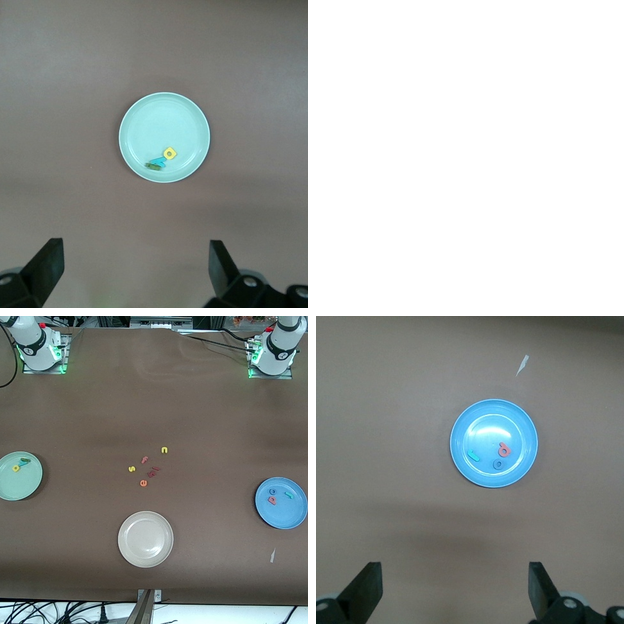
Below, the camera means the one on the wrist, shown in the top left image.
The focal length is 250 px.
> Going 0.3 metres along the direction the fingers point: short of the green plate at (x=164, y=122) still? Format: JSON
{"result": true}
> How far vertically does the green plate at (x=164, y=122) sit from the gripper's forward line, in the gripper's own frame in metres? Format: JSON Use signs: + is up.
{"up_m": 0.087}
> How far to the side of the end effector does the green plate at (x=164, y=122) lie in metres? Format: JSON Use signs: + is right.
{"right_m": 0.036}
